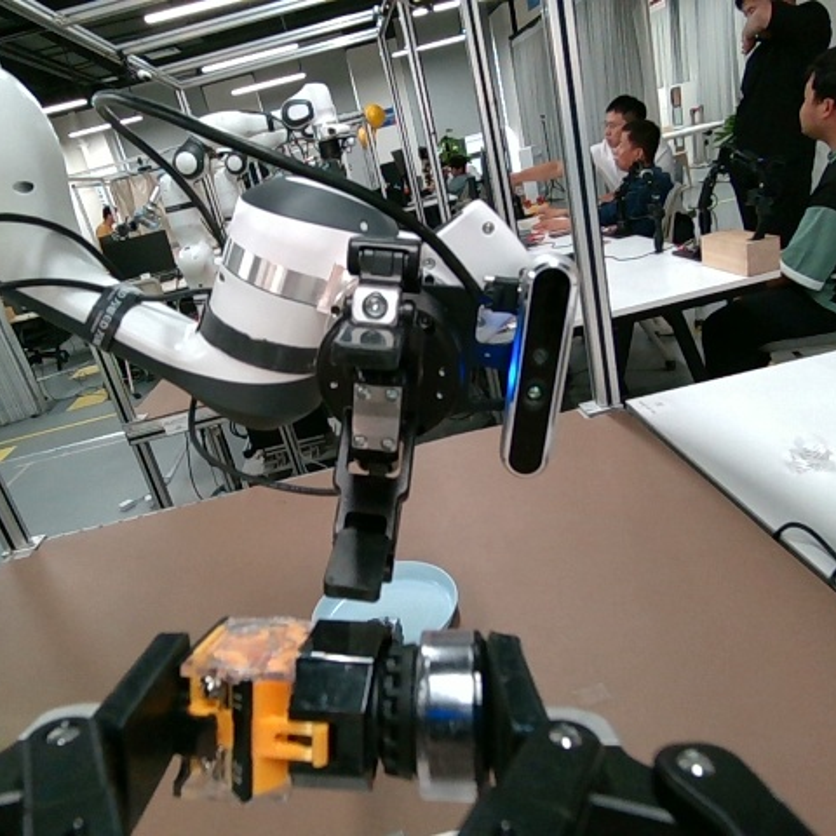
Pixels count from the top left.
> Measure how far the small white plate near (418, 600) and the box near (732, 251) are from each other.
a. 154 cm
b. 72 cm
a. 154 cm
> Determine the physical width of the box near (732, 251).
a. 6 cm
b. 12 cm
b. 12 cm
> Figure out the length of the box near (732, 251).
a. 22 cm
b. 34 cm
c. 14 cm
d. 53 cm
a. 22 cm
